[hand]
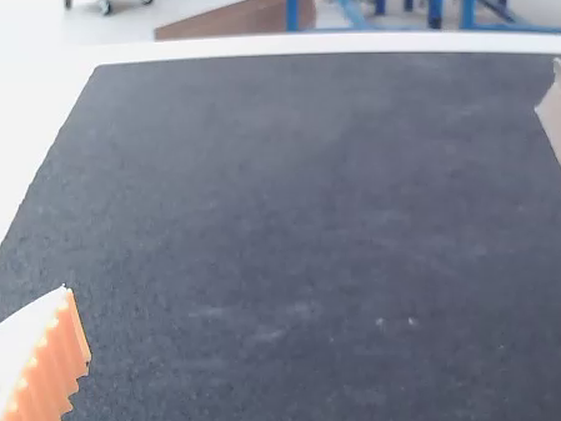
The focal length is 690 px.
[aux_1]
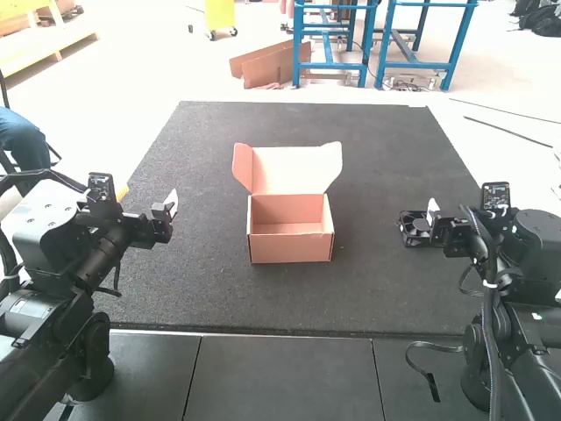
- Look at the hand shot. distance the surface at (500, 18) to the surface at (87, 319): 362.1 cm
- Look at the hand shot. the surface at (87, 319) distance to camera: 43.7 cm
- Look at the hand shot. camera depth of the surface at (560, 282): 46.1 cm
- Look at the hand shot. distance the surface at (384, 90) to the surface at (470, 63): 18.8 cm
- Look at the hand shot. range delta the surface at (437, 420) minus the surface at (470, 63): -57.5 cm
